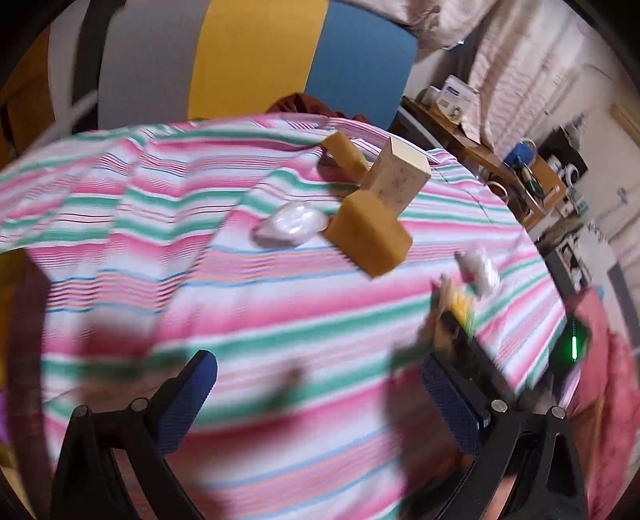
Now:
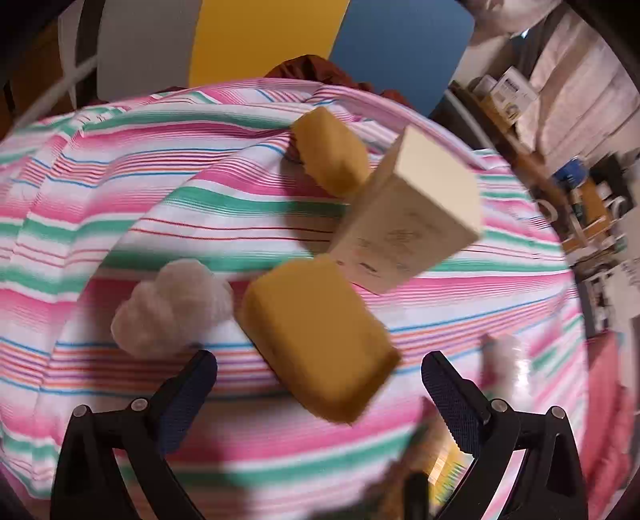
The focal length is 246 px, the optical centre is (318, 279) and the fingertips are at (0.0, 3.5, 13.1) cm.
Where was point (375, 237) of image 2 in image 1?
[385, 186]
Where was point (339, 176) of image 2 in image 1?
[357, 168]
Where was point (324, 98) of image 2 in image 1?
[330, 126]
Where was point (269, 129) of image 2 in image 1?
[306, 145]
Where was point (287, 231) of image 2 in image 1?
[334, 197]
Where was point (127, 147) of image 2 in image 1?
[204, 152]
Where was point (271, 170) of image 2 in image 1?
[313, 168]
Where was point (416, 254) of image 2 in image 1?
[404, 191]
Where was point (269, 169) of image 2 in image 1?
[312, 168]
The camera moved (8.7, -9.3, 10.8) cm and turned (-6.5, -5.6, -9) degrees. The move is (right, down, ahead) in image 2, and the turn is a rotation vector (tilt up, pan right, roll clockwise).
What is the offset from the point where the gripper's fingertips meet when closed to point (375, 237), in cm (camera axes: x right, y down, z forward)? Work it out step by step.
In image 1: (385, 186)
Lens distortion: too large to triangulate
Depth by eye ≈ 11.9 cm
Right of the camera = (x − centre x) × depth ÷ focal length = (375 − 318) × 11.9 ÷ 246 = 2.8 cm
Down from the camera = (y − centre y) × depth ÷ focal length = (237 − 279) × 11.9 ÷ 246 = -2.0 cm
From the fingertips = (right, down, depth) − fingertips = (2.8, -2.0, 11.9) − (0.0, 3.5, 13.1) = (2.8, -5.5, -1.2) cm
Between the fingers? no
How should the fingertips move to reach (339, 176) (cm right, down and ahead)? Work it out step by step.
In image 1: (357, 168)
Lens distortion: too large to triangulate
Depth by eye ≈ 15.3 cm
Right of the camera ≈ 1.4 cm
Down from the camera ≈ -6.9 cm
From the fingertips = (right, down, depth) − fingertips = (1.4, -6.9, 15.3) − (0.0, 3.5, 13.1) = (1.4, -10.4, 2.2) cm
Between the fingers? no
